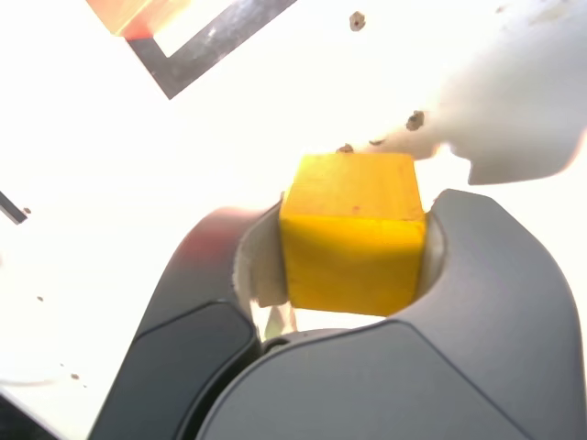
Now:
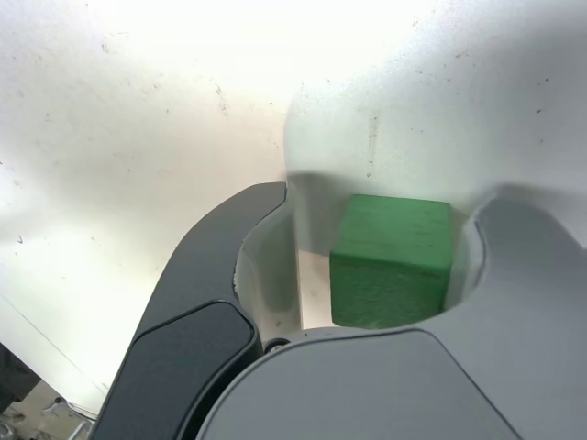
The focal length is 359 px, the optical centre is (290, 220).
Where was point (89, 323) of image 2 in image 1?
out of view
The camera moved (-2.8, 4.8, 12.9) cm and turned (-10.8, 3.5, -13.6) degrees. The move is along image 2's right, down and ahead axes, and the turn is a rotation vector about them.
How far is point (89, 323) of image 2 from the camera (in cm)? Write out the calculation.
Same point in image 1: out of view, so can't triangulate
Estimated depth: about 31.5 cm
